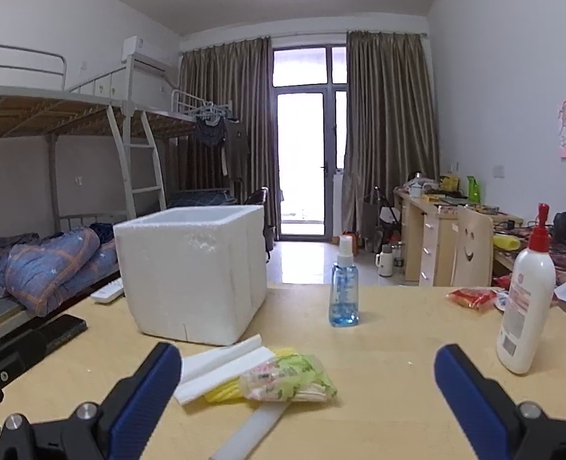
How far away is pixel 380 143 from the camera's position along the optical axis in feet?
11.225

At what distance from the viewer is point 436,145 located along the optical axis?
10.621ft

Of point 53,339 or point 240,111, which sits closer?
point 53,339

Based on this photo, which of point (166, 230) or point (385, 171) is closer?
point (166, 230)

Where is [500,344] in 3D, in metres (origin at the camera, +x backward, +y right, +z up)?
(-0.291, 0.270, -0.139)

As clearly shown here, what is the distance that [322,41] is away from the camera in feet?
11.336

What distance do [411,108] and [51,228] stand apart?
13.060 feet

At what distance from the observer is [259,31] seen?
139.29 inches

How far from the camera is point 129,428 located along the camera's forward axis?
0.206 feet

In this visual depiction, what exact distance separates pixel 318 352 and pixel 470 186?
2361 millimetres

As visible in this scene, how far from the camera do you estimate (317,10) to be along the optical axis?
10.610 feet

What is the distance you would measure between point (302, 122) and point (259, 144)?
0.630 m

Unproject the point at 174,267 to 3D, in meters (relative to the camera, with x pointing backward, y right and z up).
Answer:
(-0.361, -0.135, -0.044)

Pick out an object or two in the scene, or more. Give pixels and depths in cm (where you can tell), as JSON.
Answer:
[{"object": "spray bottle", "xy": [344, 287], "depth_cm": 41.0}, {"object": "white foam strip", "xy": [250, 437], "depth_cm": 21.7}, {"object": "yellow foam net", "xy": [223, 390]}, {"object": "crumpled green-and-pink bag", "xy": [289, 379], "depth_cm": 24.9}]

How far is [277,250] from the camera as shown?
3.628 metres

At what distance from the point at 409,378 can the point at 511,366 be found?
0.131m

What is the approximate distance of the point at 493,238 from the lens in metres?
0.796

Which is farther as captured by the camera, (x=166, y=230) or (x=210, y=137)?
(x=210, y=137)
